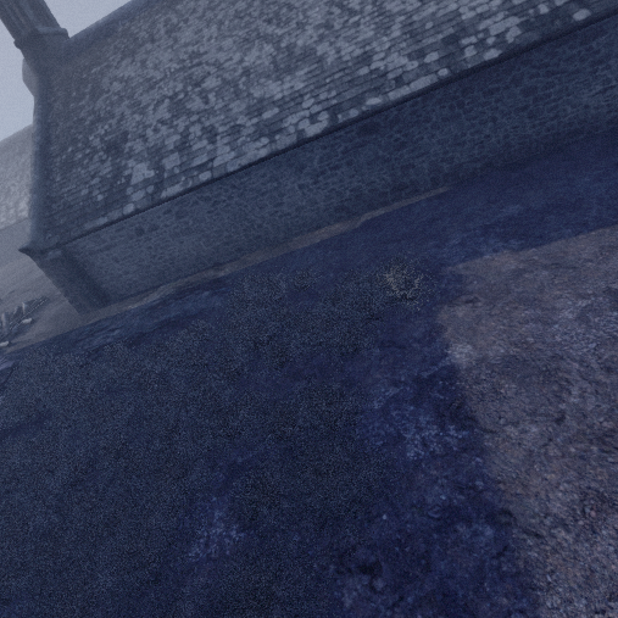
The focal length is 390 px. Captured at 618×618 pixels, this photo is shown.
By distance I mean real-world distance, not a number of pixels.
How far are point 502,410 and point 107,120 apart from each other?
1547 centimetres

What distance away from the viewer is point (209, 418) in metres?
7.11

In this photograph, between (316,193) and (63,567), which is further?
(316,193)

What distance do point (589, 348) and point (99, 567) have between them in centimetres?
756

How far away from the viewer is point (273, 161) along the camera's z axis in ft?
37.8

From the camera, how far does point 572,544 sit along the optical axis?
416cm

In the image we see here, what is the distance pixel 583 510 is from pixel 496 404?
1.52 metres

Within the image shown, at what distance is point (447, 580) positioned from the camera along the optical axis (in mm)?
4322

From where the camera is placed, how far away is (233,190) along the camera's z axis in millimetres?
12172

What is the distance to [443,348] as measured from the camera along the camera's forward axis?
6763mm

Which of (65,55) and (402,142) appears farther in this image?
(65,55)

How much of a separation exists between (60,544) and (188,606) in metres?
2.92

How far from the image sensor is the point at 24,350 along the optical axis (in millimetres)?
14698

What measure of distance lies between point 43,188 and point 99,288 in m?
4.32

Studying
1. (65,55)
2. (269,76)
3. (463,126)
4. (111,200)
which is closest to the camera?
(463,126)

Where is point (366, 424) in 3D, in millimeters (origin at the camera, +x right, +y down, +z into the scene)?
(867, 1749, 6173)

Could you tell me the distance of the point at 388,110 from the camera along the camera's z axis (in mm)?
10501

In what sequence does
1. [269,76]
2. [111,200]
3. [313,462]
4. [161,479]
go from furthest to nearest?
1. [111,200]
2. [269,76]
3. [161,479]
4. [313,462]

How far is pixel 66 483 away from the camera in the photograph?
7.54 m

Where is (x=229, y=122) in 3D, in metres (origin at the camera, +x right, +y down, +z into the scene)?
(-2.53, -5.94, 11.88)

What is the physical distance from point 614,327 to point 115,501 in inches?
317

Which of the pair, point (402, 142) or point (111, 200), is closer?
point (402, 142)

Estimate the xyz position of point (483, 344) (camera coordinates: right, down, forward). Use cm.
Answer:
(282, 55, 649)
